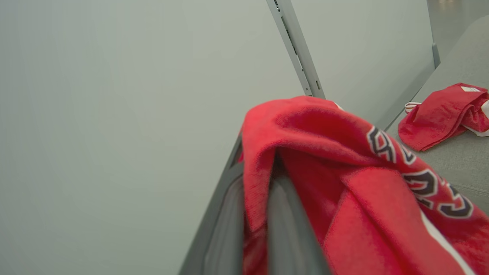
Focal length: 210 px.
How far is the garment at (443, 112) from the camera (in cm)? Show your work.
Real size ≈ 10.7 cm
Endpoints: (436, 91), (451, 137)
Size in pixels = √((451 − 436)² + (137 − 91)²) = 48 px
Depth = focal length × real size / size in pixels = 210 × 10.7 / 48 = 46.8 cm
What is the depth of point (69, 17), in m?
0.389
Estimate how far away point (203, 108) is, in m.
0.576
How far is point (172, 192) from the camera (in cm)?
57.2
